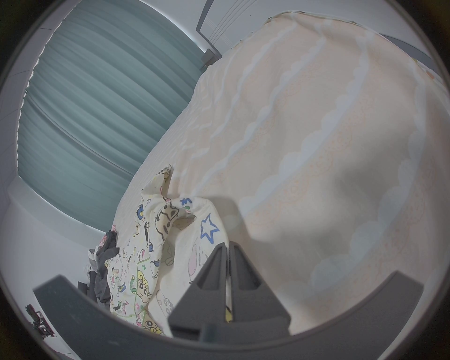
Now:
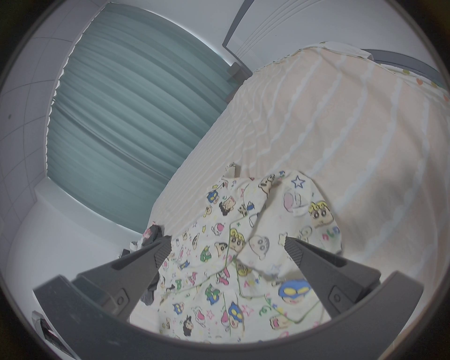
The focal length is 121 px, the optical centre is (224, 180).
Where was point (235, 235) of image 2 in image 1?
[142, 280]
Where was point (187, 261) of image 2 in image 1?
[124, 284]
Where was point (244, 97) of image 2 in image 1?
[202, 83]
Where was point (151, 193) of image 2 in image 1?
[118, 191]
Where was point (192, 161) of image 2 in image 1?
[151, 158]
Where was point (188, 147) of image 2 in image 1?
[154, 141]
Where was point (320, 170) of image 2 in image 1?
[272, 203]
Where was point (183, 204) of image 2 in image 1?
[131, 212]
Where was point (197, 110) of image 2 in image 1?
[165, 101]
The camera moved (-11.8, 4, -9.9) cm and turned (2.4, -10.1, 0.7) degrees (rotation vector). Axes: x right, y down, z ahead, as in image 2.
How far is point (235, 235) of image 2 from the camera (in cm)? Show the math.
Same point in image 1: (142, 280)
Lens distortion: too large to triangulate
Depth by eye ~ 23.8 cm
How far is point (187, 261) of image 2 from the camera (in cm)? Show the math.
Same point in image 1: (124, 284)
Lens distortion: too large to triangulate
Depth by eye ~ 34.1 cm
